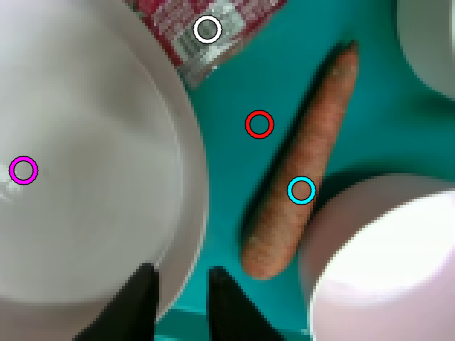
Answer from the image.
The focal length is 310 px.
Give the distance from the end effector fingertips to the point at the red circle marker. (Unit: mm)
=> Roughly 97 millimeters.
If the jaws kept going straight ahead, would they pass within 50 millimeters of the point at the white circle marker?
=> No.
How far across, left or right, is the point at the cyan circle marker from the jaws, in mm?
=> Right: 59 millimeters.
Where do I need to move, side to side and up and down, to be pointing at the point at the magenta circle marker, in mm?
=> Left: 85 millimeters, up: 0 millimeters.
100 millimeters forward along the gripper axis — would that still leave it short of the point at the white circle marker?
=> No.
